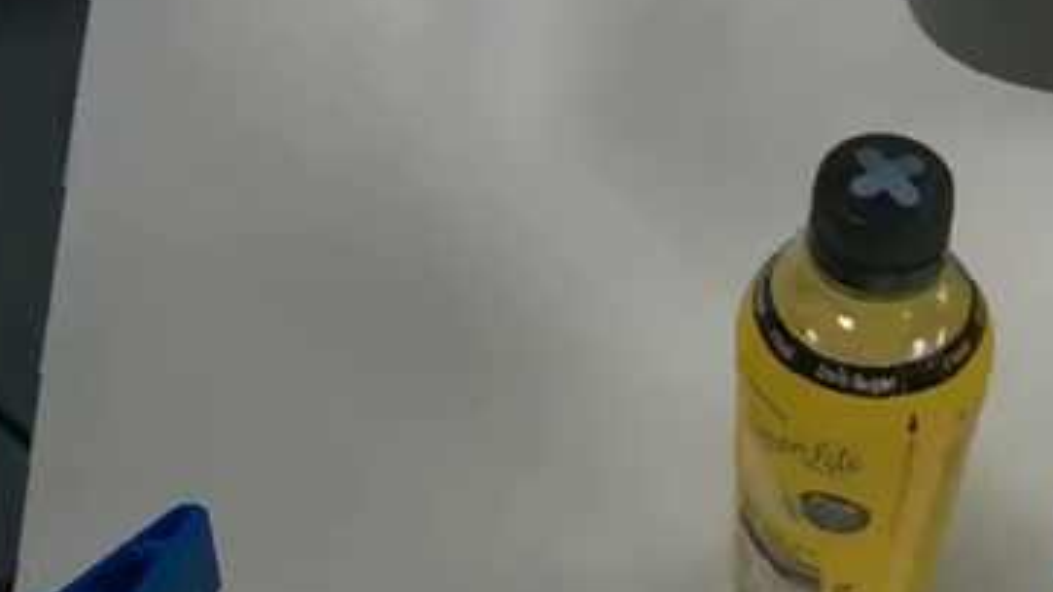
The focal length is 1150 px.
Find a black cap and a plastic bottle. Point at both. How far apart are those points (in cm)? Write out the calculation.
Black cap: pixel (873, 217), depth ≈ 24.1 cm
Plastic bottle: pixel (861, 371), depth ≈ 26.1 cm
Gap across the image ≈ 3.6 cm
Depth gap = 26.1 - 24.1 = 2.0 cm
Straight-line distance = √(gap across the image² + depth gap²) = √(3.6² + 2.0²) = 4.1 cm
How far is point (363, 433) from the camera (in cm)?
44.9
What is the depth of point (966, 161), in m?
0.544
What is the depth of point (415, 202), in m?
0.538
